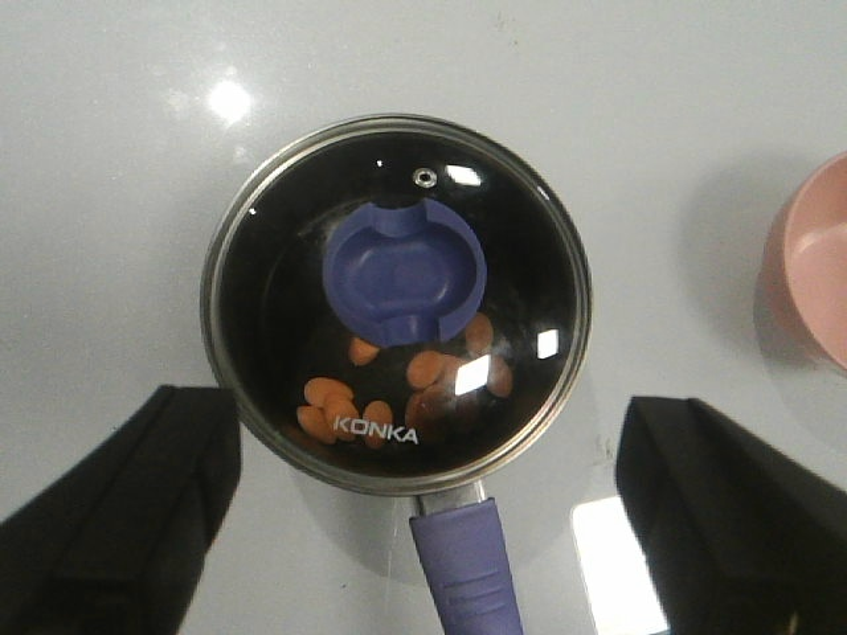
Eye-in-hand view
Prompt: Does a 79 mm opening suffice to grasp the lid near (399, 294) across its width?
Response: no

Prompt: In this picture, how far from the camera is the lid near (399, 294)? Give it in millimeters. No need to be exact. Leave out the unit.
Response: 245

